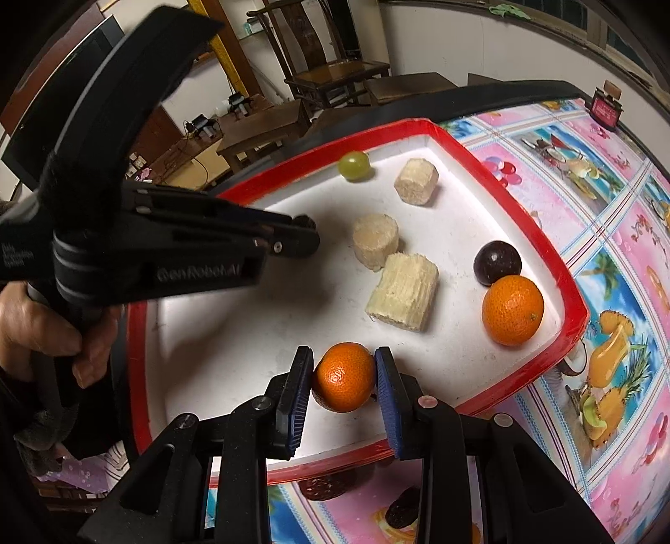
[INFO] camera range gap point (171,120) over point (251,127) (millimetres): 339
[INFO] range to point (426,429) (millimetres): 68
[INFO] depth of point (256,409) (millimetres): 73
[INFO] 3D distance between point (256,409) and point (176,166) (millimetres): 1700
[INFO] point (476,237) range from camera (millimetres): 156
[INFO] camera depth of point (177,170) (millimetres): 1210
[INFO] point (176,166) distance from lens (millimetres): 1216
